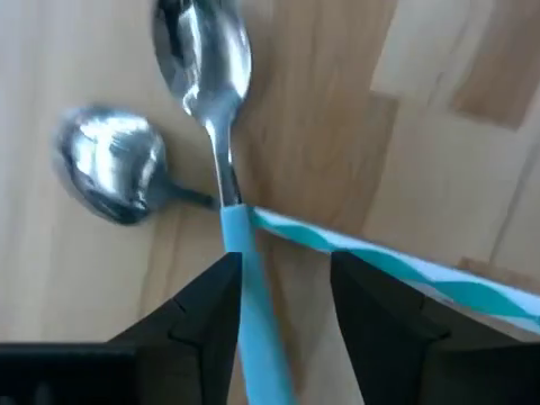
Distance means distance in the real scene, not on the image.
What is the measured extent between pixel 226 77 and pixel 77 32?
0.182 ft

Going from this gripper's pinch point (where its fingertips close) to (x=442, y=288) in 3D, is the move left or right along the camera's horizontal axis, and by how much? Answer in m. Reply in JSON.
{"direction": "right", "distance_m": 0.045}

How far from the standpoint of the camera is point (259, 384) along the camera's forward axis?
109 mm

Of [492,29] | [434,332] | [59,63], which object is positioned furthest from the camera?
[59,63]

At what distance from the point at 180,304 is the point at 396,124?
8.0cm

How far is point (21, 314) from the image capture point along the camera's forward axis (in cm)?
14.4

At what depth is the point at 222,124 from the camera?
110 mm

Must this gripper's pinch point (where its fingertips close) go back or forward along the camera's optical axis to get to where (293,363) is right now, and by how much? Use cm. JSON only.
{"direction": "forward", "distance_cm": 2.0}

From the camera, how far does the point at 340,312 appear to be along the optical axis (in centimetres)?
9.7

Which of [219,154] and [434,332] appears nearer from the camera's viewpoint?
[434,332]

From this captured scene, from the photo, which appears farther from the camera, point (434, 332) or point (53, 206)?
point (53, 206)

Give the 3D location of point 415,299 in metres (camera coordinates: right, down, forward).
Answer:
(0.029, 0.020, 0.075)

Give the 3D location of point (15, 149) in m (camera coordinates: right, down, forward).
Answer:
(-0.094, -0.020, 0.130)

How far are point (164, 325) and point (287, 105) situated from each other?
0.249 feet

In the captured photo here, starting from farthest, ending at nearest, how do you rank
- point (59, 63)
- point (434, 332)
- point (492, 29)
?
point (59, 63) > point (492, 29) > point (434, 332)

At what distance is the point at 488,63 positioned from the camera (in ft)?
0.336

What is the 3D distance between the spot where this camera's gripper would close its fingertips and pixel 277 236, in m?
0.015

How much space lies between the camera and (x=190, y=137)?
0.391ft

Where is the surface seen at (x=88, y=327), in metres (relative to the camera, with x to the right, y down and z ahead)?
(-0.072, 0.050, 0.140)

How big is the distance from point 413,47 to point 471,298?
0.075 meters

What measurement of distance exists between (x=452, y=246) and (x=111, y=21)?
12.9 centimetres

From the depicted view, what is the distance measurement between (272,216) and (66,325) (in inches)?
3.86

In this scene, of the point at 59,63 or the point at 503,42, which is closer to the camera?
the point at 503,42

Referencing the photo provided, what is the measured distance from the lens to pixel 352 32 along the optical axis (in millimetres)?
106

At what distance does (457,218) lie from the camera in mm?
112

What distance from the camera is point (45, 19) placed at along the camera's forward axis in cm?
11.9

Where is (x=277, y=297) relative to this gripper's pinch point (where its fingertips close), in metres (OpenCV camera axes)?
(-0.004, 0.013, 0.016)
